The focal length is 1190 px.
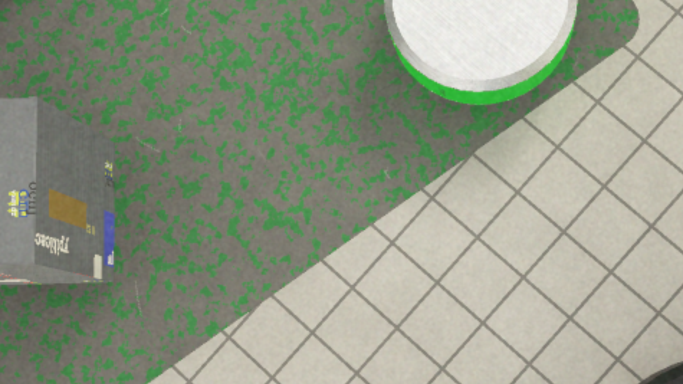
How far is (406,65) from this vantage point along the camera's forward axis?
541 mm

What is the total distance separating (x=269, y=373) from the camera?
0.544m

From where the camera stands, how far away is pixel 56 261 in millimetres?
488

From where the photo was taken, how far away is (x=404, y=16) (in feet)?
1.717

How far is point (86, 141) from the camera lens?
53.0cm

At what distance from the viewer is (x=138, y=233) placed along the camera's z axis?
56.1 cm

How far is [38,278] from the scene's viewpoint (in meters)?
0.531

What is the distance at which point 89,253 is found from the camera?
528mm

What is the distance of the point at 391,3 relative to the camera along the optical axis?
52.5 centimetres
